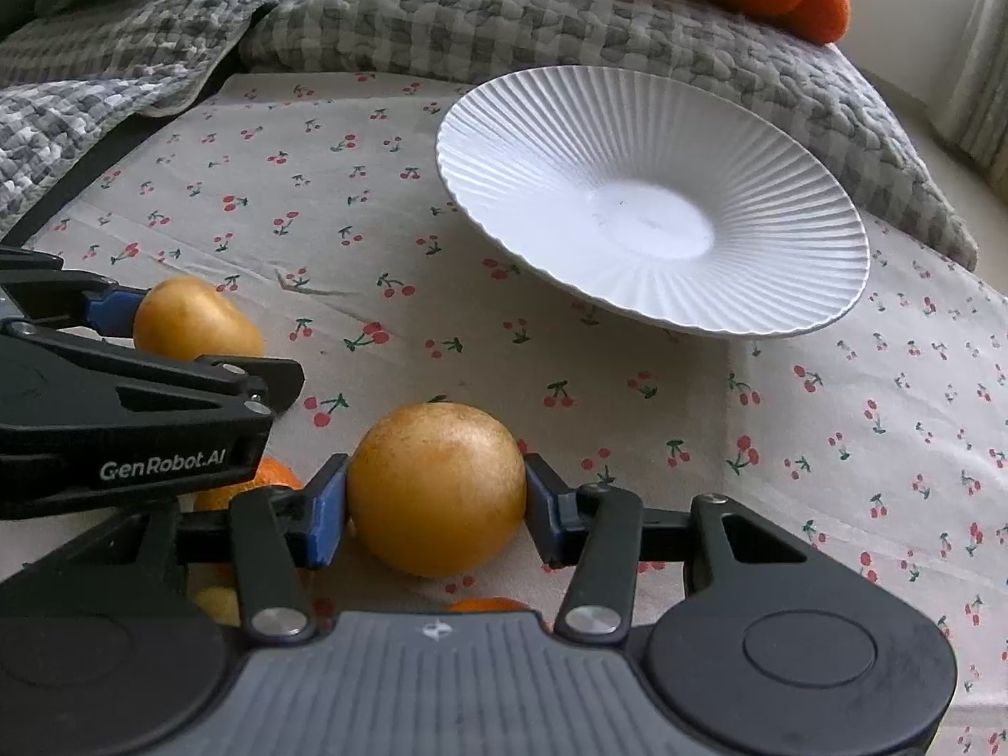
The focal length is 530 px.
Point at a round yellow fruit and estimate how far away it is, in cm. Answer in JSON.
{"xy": [437, 477], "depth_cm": 11.8}
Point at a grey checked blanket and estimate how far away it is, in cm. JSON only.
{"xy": [448, 17], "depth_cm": 32.6}
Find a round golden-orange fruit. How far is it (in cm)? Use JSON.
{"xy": [183, 320], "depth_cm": 15.6}
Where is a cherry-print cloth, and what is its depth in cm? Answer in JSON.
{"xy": [298, 191], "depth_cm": 27.5}
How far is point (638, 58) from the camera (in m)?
0.299
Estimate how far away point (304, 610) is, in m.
0.060
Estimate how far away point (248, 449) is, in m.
0.118
